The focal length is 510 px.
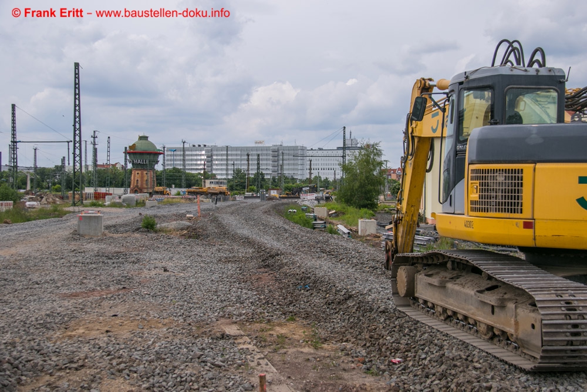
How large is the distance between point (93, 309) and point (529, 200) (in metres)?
7.14

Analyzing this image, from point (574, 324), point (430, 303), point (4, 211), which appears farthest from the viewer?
point (4, 211)

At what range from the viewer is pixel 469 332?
20.1 feet

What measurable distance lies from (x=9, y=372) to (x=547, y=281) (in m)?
5.65

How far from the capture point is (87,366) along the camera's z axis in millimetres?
5828

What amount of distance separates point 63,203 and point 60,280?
1573 inches

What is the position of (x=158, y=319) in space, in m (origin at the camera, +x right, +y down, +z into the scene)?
(-2.21, 2.02, 8.35)

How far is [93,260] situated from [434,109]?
10795 mm

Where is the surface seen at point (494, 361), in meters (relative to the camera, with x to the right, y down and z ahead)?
(2.19, 1.79, 5.54)

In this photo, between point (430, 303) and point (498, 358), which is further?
point (430, 303)

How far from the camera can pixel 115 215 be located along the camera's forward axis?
1284 inches

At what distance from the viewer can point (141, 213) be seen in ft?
115

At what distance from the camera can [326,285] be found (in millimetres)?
11008

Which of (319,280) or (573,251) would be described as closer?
(573,251)

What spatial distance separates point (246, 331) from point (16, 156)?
157ft

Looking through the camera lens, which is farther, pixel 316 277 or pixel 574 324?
pixel 316 277

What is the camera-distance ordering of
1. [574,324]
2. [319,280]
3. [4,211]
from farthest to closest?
[4,211] → [319,280] → [574,324]

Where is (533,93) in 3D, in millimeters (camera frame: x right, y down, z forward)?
(2911, -1244, 6164)

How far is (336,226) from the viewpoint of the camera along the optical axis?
89.7 feet

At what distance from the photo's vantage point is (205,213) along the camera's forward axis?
3566 centimetres

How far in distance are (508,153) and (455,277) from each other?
1951 mm

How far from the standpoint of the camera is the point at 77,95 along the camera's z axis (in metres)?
36.7

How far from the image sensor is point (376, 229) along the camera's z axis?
24.1 m
